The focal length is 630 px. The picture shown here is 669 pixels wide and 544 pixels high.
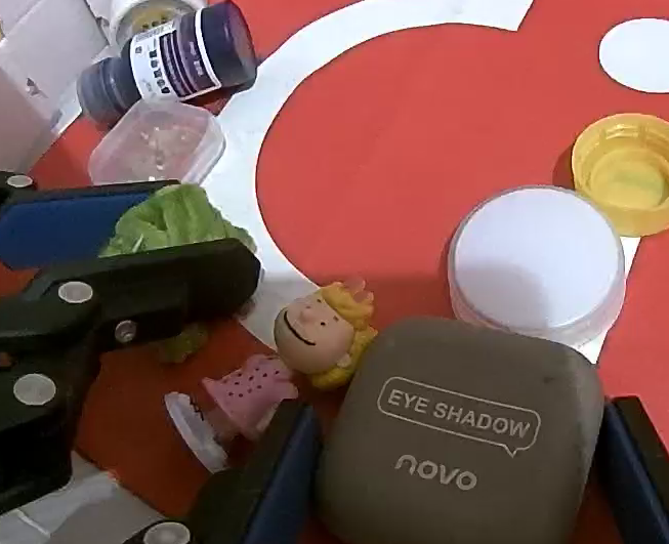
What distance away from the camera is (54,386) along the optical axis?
93mm

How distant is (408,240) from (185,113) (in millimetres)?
78

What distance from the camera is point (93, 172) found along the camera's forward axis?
0.600 ft

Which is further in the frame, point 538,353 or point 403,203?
point 403,203

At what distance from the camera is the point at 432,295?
0.146 m

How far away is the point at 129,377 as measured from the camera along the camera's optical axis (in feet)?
0.504

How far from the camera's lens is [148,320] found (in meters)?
0.125

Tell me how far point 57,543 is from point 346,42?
0.542 ft

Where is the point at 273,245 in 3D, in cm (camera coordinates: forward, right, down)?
(16.3, -1.6, -0.7)

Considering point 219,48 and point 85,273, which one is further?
point 219,48

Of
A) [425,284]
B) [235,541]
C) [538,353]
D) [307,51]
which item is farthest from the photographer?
[307,51]

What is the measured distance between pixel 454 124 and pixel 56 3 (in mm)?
147

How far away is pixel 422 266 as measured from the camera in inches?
5.93

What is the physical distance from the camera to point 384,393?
11.3 cm

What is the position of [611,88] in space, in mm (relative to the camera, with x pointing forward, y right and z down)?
(156, 74, -51)

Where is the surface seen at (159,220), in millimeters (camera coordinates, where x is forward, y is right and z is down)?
(140, -40, -11)

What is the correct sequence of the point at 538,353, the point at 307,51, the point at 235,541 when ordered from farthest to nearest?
the point at 307,51 > the point at 538,353 > the point at 235,541

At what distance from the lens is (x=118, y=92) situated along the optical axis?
186mm

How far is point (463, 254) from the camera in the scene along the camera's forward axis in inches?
5.38

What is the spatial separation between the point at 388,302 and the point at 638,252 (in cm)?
6.0

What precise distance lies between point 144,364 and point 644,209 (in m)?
0.126

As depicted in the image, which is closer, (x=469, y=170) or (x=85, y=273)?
(x=85, y=273)

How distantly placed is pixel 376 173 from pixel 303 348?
2.35 inches
